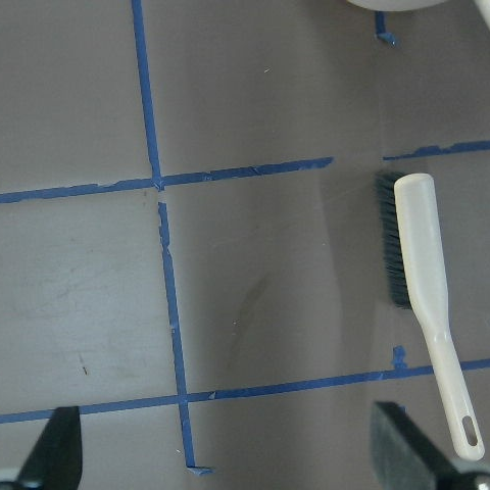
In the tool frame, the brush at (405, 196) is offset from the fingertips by 19.2 centimetres right, 7.2 centimetres up and 29.5 centimetres forward.
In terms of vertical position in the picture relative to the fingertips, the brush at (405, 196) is further up.
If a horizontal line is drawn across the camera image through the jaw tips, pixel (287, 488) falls below it.
